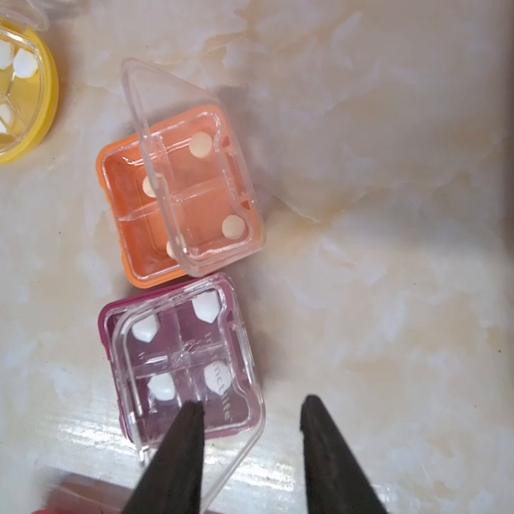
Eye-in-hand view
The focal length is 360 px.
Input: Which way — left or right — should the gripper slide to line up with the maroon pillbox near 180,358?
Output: left
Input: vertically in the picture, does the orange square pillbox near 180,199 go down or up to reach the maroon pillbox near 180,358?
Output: down
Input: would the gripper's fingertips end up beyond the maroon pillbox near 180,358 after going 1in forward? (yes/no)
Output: No
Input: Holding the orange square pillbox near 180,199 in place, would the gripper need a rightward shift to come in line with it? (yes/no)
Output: No
